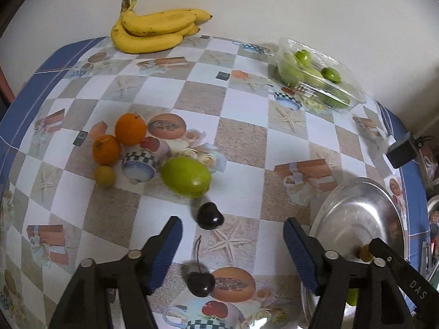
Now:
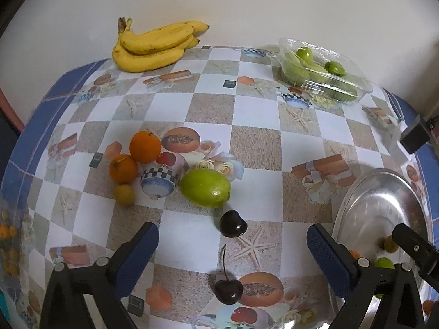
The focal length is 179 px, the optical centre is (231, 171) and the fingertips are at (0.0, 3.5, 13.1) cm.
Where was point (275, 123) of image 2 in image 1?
[263, 120]
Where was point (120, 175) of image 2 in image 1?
[103, 156]
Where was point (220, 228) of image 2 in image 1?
[197, 219]
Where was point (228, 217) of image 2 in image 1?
[206, 208]
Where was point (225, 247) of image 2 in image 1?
[200, 238]
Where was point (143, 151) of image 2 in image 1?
[128, 134]
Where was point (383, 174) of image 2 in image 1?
[365, 184]
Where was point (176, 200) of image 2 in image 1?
[155, 186]
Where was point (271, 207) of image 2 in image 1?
[250, 203]
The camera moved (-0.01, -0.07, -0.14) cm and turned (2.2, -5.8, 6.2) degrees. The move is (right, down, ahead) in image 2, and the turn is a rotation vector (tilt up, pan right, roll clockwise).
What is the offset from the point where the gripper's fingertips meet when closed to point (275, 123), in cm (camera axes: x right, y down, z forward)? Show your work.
Same point in image 1: (263, 120)
Lens distortion: small
With the camera's turn undone = (263, 120) rotated by (-2.2, 5.8, -6.2) degrees = (276, 122)
Disparity in x = 276 - 275 = 1 px, too small to triangulate
Depth by eye ≈ 24.3 cm
Right of the camera ≈ 6.3 cm
Down from the camera ≈ -6.8 cm
From the fingertips = (right, down, depth) - fingertips = (6.3, -6.8, 24.3) - (0.0, 3.5, 13.1) = (6.3, -10.3, 11.2) cm
Between the fingers? no
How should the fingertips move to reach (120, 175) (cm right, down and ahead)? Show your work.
Same point in image 1: (103, 156)
Lens distortion: too large to triangulate
Depth by eye ≈ 17.4 cm
Right of the camera ≈ -12.4 cm
Down from the camera ≈ 0.6 cm
From the fingertips = (right, down, depth) - fingertips = (-12.4, 0.6, 17.4) - (0.0, 3.5, 13.1) = (-12.4, -2.9, 4.3) cm
Between the fingers? no
